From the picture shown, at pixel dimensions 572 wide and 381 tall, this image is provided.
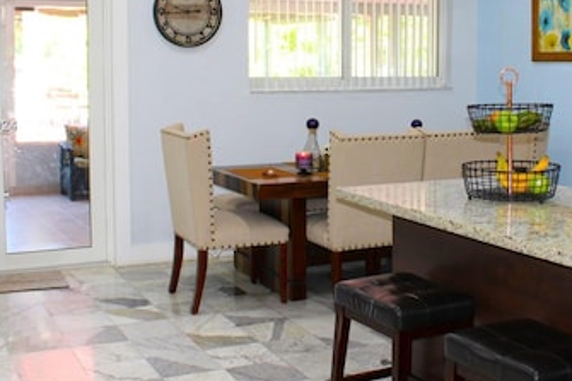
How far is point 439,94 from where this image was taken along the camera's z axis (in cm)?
729

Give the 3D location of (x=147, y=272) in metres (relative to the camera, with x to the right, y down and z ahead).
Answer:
(-0.89, 0.53, 6.27)

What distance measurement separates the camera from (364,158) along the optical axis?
523 cm

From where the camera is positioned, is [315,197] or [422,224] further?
[315,197]

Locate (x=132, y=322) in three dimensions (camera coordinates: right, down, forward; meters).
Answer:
(-0.81, 0.69, 5.15)

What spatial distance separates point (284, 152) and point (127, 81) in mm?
1235

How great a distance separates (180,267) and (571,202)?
285 centimetres

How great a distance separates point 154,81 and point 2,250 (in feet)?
4.84

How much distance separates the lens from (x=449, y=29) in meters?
7.26

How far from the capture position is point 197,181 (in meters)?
5.19

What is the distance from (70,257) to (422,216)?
378 cm

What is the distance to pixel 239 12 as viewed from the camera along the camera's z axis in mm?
6538

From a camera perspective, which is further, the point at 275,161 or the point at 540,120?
the point at 275,161

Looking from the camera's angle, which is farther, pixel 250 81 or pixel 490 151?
pixel 250 81

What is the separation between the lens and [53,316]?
5.28 meters

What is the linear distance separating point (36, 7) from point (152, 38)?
30.1 inches

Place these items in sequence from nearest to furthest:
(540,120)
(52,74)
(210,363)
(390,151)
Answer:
(540,120) < (210,363) < (390,151) < (52,74)

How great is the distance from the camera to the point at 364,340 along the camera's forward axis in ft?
15.6

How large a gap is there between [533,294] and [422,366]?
31.5 inches

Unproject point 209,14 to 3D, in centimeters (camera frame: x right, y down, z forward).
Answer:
(-52, -120, 642)

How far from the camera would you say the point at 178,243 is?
5.66m

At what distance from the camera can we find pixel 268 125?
22.0ft

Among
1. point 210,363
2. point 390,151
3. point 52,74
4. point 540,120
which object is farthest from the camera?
point 52,74
